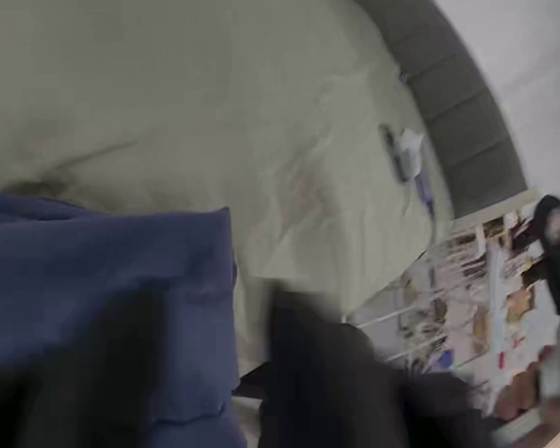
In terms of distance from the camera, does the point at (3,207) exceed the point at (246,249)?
No.
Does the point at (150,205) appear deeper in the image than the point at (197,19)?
No.
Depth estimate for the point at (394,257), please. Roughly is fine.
Around 20 inches.
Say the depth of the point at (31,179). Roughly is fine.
Around 5 inches.
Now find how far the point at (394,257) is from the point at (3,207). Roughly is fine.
Around 22 inches.
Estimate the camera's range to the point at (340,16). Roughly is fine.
Around 27 inches.
